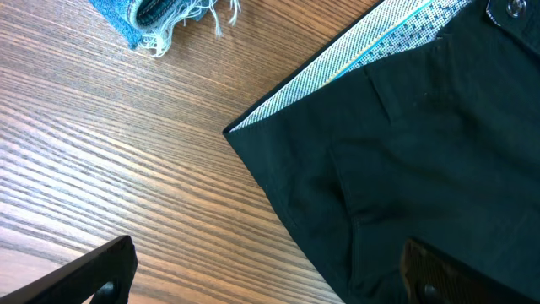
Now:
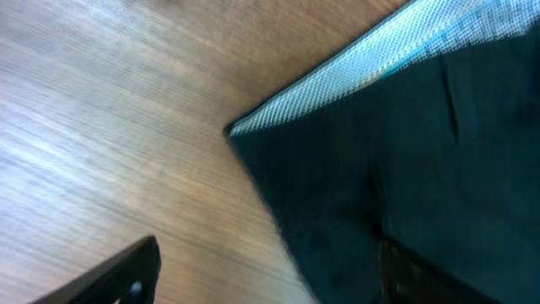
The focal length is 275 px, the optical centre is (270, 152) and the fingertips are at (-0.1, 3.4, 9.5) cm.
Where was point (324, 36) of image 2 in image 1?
[286, 65]
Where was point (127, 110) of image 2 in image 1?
[162, 129]
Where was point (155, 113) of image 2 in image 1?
[180, 129]
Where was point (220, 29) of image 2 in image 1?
[216, 70]
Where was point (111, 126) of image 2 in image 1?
[153, 140]
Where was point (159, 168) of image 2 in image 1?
[186, 165]
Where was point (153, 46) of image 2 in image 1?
[175, 86]
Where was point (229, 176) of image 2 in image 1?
[233, 167]
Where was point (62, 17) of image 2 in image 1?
[121, 76]
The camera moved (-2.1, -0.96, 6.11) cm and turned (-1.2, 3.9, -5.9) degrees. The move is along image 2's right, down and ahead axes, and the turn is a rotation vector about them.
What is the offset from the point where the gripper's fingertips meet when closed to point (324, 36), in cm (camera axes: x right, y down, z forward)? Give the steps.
Match in image 1: (286, 65)
Lens distortion: small
With the camera's turn undone = (286, 65) rotated by (1.2, -3.9, 5.9) degrees = (277, 60)
Disparity in x = 277 - 324 = -47 px
Pixels from centre = 277 - 270 = 7 px
Depth = (focal length × move right - pixels from centre × move ahead) / disparity = (275 × (-2.1) - 7 × 6.11) / (-47) = (-577.5 - 42.77) / (-47) = -620.27 / (-47) = 13.2 cm
Right of the camera = (x - centre x) × depth / focal length = (324 - 270) × 13.2 / 275 = 2.6 cm
Down from the camera = (y - centre y) × depth / focal length = (36 - 152) × 13.2 / 275 = -5.6 cm
From the fingertips = (right, down, depth) - fingertips = (2.6, -5.6, 13.2) - (-0.1, 3.4, 9.5) = (2.7, -9.0, 3.7) cm
Between the fingers? no
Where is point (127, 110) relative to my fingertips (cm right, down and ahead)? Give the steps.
Match in image 1: (162, 129)
Lens distortion: small
With the camera's turn undone = (162, 129) rotated by (1.2, -3.9, 5.9) degrees = (143, 110)
Disparity in x = 143 - 127 = 16 px
Pixels from centre = 143 - 270 = -127 px
Depth = (focal length × move right - pixels from centre × move ahead) / disparity = (275 × (-2.1) - (-127) × 6.11) / 16 = (-577.5 - (-775.97)) / 16 = 198.47 / 16 = 12.4 cm
Right of the camera = (x - centre x) × depth / focal length = (127 - 270) × 12.4 / 275 = -6.4 cm
Down from the camera = (y - centre y) × depth / focal length = (110 - 152) × 12.4 / 275 = -1.9 cm
From the fingertips = (right, down, depth) - fingertips = (-6.4, -1.9, 12.4) - (-0.1, 3.4, 9.5) = (-6.3, -5.3, 2.9) cm
Between the fingers? no
